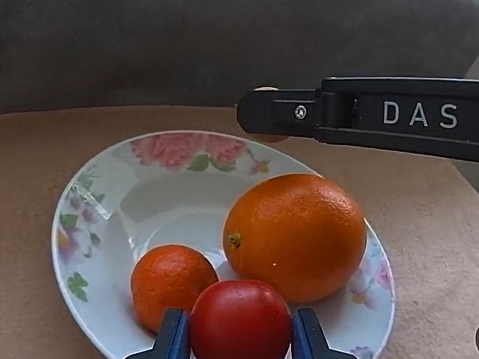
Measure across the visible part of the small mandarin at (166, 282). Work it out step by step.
Physical size ~ 3.9 cm
Opposite edges: (135, 317), (196, 251)
Size in the image = sqrt((196 - 135)**2 + (317 - 251)**2) = 90 px
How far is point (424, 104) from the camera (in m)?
0.09
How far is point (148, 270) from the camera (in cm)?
16.3
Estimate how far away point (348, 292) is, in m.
0.21
